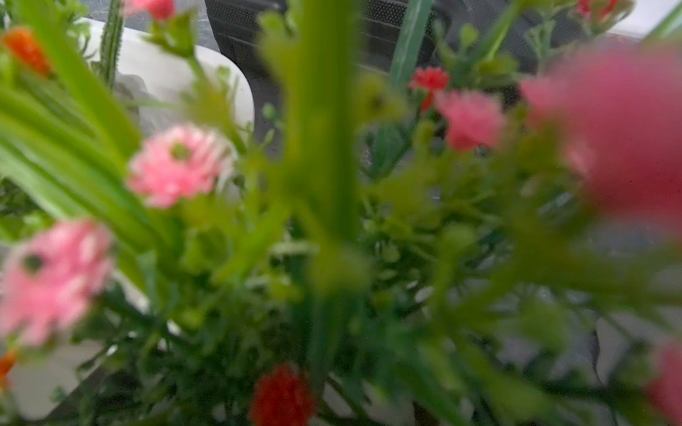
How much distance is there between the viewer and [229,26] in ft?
0.717

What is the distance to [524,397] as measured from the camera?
2.66 inches

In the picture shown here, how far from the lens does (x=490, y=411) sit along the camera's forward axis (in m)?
0.086

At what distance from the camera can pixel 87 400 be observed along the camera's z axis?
2.77 inches

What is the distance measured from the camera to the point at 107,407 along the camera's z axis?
73 mm

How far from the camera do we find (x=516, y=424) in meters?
0.075
